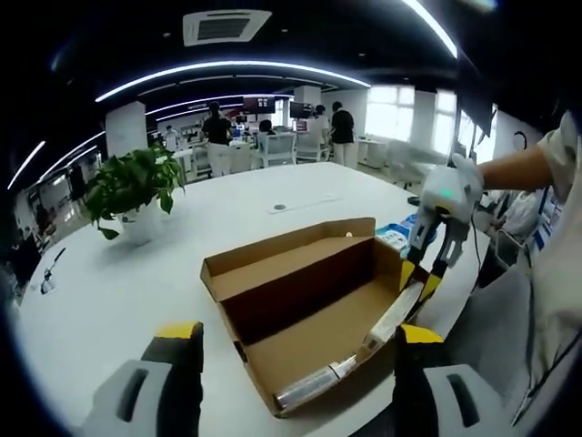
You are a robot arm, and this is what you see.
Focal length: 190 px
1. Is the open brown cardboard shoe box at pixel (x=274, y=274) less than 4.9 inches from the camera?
no
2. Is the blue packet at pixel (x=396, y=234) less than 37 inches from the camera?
yes
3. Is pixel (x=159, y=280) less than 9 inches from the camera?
no
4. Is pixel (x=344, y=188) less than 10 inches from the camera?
no
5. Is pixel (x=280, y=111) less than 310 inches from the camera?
yes
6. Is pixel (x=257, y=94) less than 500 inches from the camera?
yes
